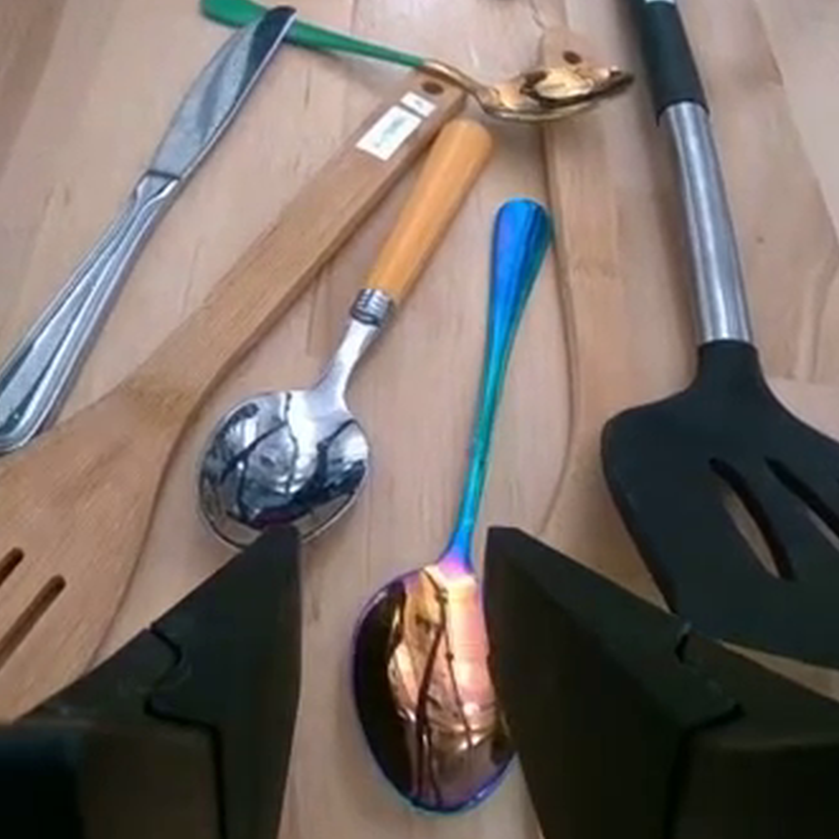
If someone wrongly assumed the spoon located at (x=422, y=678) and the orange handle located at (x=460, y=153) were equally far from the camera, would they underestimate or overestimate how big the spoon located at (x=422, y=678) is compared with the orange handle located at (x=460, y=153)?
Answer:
overestimate
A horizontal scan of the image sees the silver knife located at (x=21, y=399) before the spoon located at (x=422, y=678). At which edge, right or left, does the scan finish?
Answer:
right
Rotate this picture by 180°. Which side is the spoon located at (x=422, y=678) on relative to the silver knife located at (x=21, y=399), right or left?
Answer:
left
